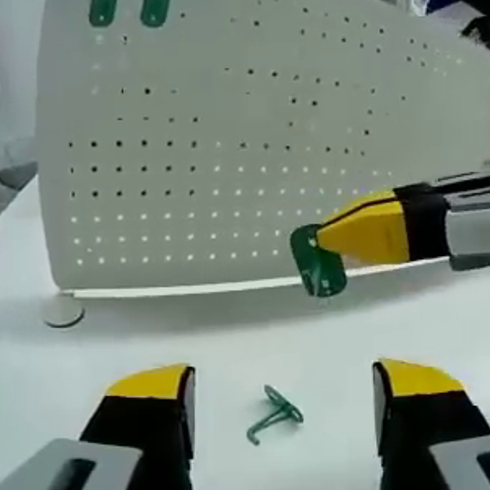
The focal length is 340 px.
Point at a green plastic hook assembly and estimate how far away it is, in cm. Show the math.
Position in the image: (318, 263)
Edge pixels: (306, 226), (330, 295)
Apparent span = sqrt((330 - 306)^2 + (295 - 226)^2) = 73 px
Actual span: about 4.1 cm
Depth = focal length * actual span / apparent span = 340 * 4.1 / 73 = 19.1 cm
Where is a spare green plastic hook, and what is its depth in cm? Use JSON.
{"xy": [279, 412], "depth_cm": 24.3}
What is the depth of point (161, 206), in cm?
34.7
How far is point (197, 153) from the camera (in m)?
0.341
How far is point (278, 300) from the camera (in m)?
0.405
